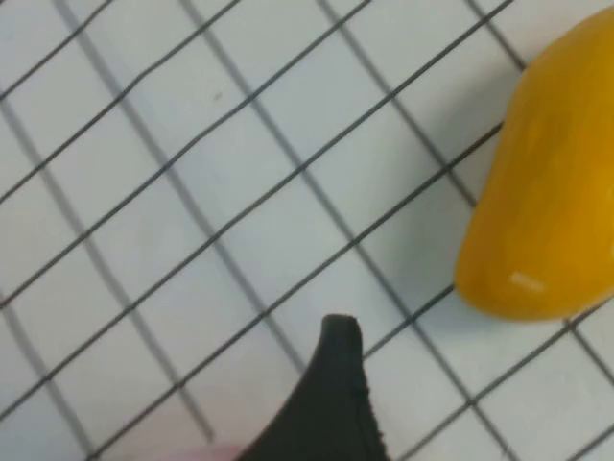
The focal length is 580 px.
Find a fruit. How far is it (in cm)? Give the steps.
Location: (535, 258)
Endpoints: (534, 61), (534, 319)
Apparent size = 319 - 61 = 258 px
Real size ≈ 9.3 cm
Depth = focal length · real size / apparent size = 580 · 9.3 / 258 = 20.9 cm
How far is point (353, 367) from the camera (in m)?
0.088
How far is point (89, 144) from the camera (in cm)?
28.2
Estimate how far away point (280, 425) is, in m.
0.071
